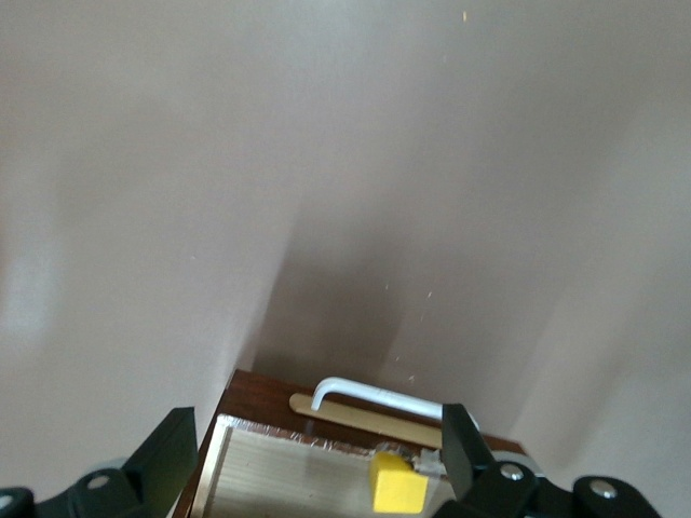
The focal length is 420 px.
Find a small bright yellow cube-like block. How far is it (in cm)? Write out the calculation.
Location: (400, 490)
Edges: (370, 482), (427, 482)
Size in pixels = 427 - 370 = 57 px
Actual size ≈ 5.4 cm
Depth = focal length × actual size / size in pixels = 420 × 5.4 / 57 = 39.8 cm
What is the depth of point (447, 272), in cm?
51.7
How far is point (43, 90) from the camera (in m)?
0.436
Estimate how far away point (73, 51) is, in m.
0.427
